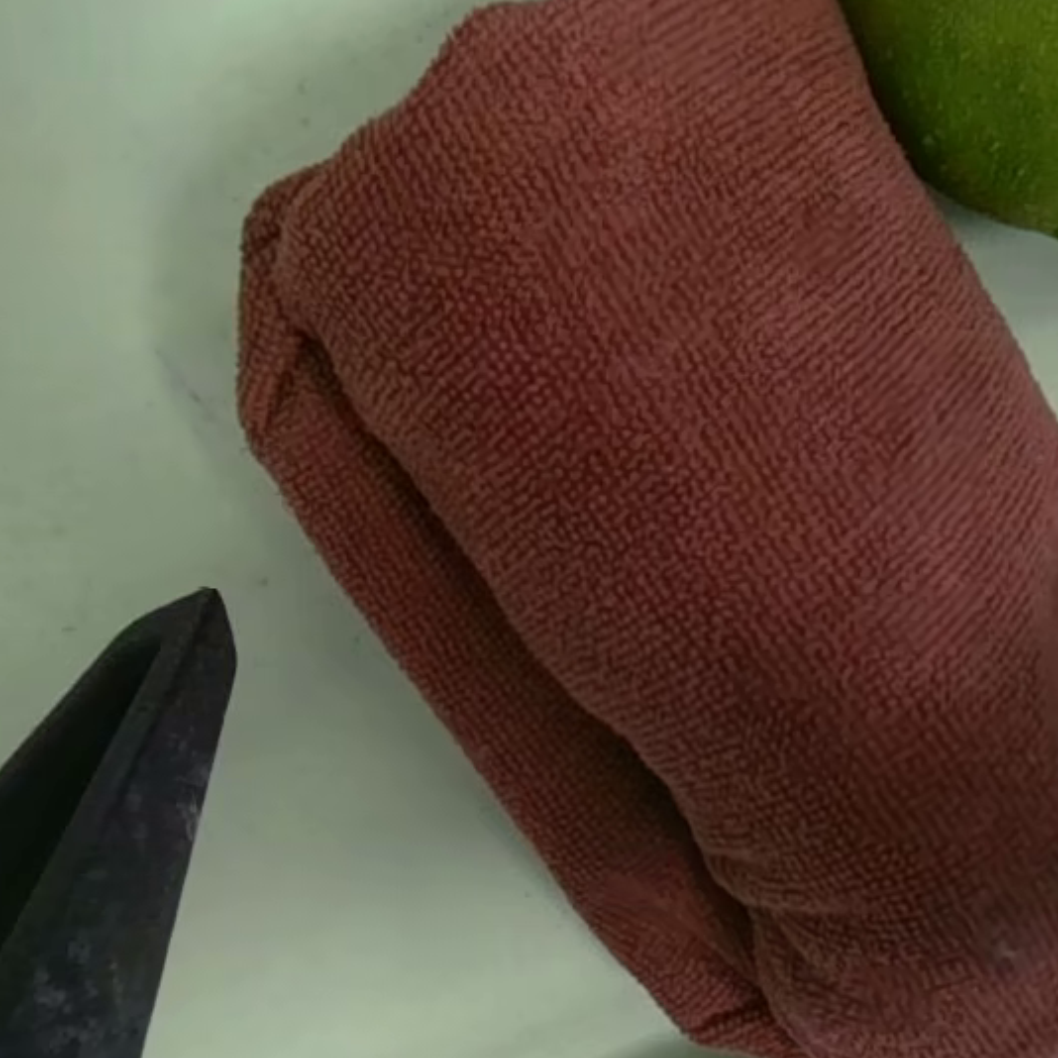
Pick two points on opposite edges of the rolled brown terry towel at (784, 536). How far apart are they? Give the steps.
Actual size ≈ 7.9 cm
Opposite edges: (445, 724), (1041, 394)
Size in pixels = √((1041 - 445)² + (724 - 394)²) = 681 px
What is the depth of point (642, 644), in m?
0.13
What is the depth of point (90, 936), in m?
0.09
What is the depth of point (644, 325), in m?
0.12
